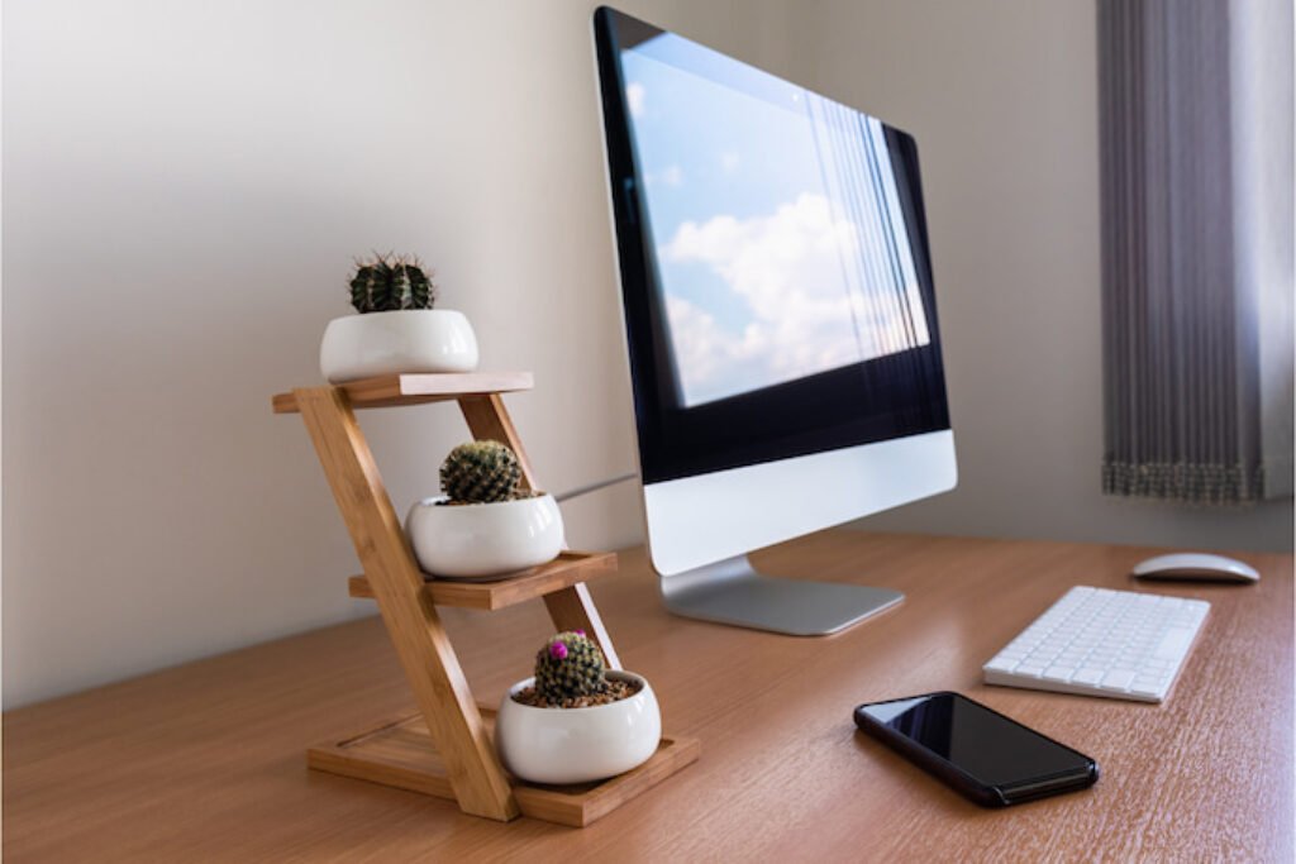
Find the real distance, not the image one, between the black smartphone at <977, 749> and the silver monitor stand at <770, 598>. 0.432 meters.
Estimate the distance from the camera to the silver monitor stand at <770, 598>. 1.276 meters.
For this image, determine the depth of the bamboo plant stand at <422, 634>. 0.819 meters.
